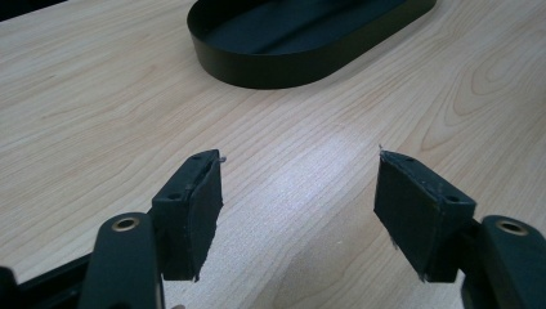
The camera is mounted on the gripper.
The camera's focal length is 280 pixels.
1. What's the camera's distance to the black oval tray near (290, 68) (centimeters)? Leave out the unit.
21.1
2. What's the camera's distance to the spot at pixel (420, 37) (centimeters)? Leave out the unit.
25.7
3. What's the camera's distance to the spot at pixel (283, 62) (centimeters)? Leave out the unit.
20.6
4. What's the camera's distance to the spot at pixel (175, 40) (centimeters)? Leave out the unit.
28.3
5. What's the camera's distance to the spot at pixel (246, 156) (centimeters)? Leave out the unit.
18.2
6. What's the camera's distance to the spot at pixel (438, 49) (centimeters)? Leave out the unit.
24.4
